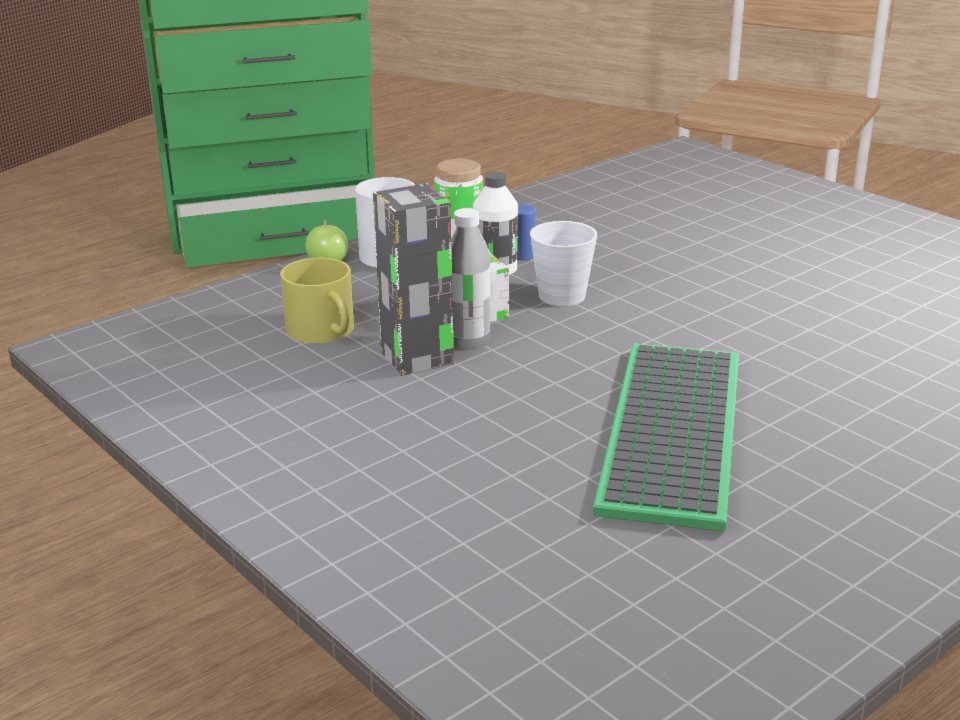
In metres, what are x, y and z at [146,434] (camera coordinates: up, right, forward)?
(-0.083, -0.372, 1.378)

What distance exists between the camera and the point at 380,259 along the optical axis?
147.0 centimetres

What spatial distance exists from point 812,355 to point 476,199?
0.509 meters

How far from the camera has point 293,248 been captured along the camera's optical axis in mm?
3482

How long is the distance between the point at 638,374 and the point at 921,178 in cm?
294.0

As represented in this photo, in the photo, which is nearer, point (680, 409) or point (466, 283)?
point (680, 409)

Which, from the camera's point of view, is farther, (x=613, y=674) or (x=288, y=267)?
(x=288, y=267)

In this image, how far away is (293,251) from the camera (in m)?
3.486

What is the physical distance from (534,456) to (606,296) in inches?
16.41

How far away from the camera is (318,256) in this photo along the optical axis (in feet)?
5.762

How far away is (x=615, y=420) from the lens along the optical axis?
136.8 cm

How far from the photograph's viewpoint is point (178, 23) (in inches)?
122.67

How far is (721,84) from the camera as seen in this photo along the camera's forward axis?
3381 mm

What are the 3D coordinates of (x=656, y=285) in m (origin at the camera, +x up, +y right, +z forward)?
(0.103, 0.245, 1.714)

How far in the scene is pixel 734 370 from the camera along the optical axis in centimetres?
146.7

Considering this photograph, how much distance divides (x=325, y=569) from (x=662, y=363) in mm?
519

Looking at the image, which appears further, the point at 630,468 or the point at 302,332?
the point at 302,332

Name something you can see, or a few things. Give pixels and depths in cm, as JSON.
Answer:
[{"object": "box", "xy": [414, 277], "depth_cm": 143.9}, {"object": "mug", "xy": [317, 303], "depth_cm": 154.3}]
